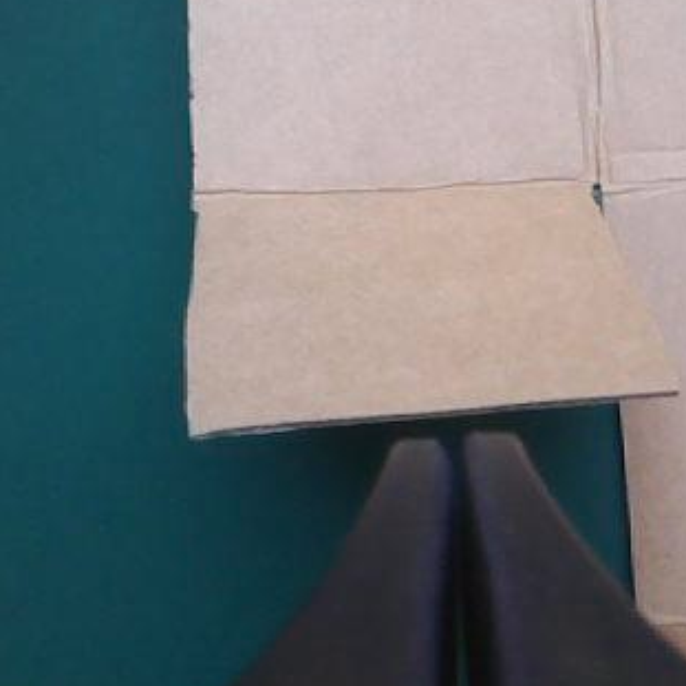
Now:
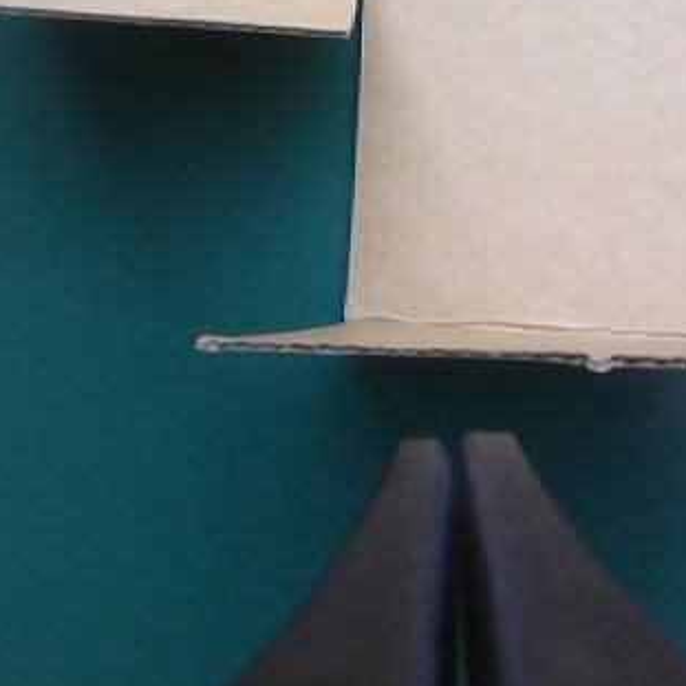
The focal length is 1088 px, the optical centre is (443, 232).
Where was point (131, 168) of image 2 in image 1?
hidden
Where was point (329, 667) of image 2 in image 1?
on the gripper
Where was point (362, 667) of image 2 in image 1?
on the gripper
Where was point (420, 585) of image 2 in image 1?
on the gripper
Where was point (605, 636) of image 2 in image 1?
on the gripper
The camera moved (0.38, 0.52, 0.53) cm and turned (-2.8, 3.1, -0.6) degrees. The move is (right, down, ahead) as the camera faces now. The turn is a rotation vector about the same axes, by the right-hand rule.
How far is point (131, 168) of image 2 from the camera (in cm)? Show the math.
Match in image 1: hidden, so can't triangulate
Estimated depth ≈ 27.7 cm
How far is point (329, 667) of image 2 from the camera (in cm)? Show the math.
Match in image 1: it moves with the camera, so can't triangulate
Estimated depth ≈ 7.5 cm
